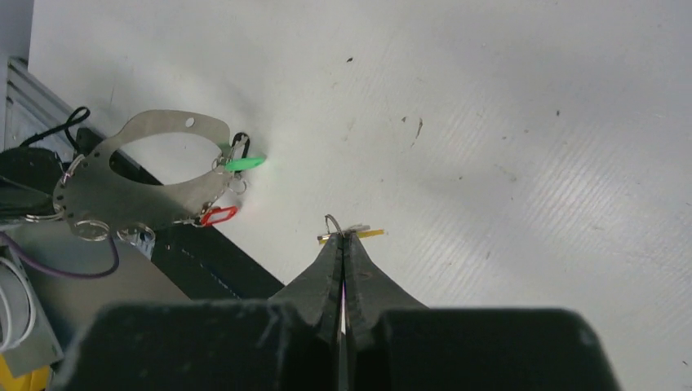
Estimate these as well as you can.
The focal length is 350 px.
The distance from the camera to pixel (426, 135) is 12.3 inches.
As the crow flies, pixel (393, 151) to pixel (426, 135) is 1.3 inches.
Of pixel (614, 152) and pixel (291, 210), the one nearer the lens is pixel (614, 152).
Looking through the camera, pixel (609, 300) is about 10.7 inches away.
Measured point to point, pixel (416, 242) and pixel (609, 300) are 6.1 inches apart.
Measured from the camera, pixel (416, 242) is 13.1 inches away.
